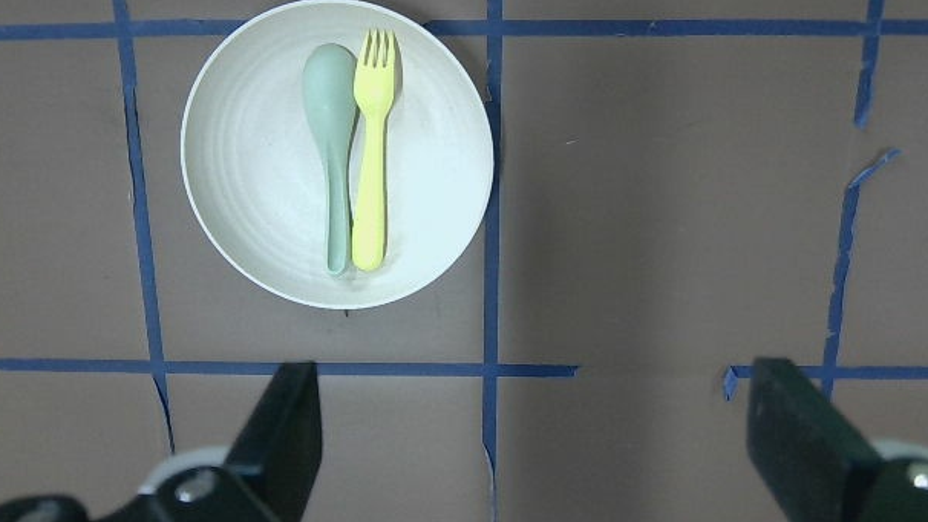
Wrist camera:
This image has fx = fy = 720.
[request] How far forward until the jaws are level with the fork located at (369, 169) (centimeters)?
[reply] 31.0cm.
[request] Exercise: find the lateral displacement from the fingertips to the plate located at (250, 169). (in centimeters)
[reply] 17.2cm left.
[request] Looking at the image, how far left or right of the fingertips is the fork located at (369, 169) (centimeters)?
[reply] 9.1cm left.
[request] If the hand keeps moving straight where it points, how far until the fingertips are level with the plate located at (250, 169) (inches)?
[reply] 12.5in.
